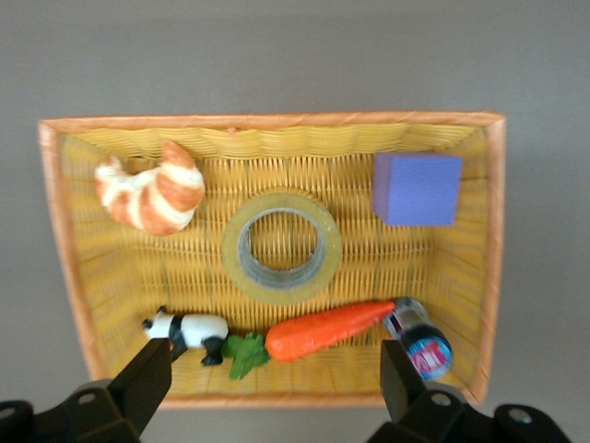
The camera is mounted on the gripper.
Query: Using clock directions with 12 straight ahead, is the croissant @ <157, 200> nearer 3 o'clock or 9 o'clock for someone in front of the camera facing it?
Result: 3 o'clock
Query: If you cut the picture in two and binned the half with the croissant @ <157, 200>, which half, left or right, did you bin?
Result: left
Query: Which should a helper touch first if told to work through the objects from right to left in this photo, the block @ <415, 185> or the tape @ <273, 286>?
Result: the block
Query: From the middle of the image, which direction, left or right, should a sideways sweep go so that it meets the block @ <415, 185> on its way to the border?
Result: right
